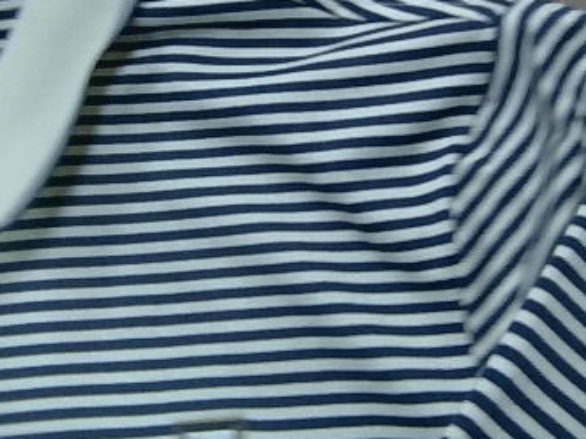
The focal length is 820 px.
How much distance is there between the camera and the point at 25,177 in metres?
0.253

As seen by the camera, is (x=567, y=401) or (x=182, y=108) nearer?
(x=567, y=401)

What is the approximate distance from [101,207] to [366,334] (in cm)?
9.0

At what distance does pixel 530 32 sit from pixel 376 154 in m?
0.056

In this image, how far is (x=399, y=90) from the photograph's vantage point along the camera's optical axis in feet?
0.766

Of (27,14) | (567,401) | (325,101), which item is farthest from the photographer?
(27,14)

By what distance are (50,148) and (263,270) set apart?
0.076 meters

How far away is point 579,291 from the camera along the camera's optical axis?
19.6cm

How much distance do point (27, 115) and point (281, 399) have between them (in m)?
0.116

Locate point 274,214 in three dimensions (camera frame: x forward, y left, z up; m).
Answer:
(0.241, 0.005, 0.002)

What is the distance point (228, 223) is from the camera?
244 millimetres

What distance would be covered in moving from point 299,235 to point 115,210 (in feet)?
0.190

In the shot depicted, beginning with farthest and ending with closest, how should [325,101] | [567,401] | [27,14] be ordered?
[27,14], [325,101], [567,401]

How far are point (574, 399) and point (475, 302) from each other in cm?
4.2

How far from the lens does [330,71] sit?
238 mm

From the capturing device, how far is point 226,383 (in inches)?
9.40

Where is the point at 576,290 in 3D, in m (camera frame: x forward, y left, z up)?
(0.196, -0.069, -0.017)

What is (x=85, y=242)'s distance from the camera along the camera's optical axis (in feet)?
0.837

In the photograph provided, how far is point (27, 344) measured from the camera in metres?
0.254

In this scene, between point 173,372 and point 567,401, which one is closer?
point 567,401

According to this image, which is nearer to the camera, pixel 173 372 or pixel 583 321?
pixel 583 321

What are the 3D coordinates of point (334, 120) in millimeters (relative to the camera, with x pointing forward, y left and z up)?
(236, -12, 29)

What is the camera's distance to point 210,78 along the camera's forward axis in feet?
0.809
